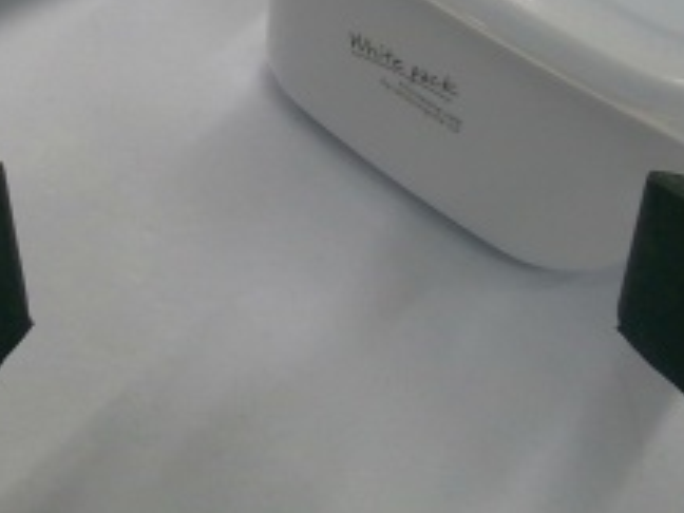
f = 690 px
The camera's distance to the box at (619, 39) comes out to 0.113 m.
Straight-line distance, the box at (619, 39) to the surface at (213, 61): 0.108 m.
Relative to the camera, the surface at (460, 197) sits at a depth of 0.158 m.
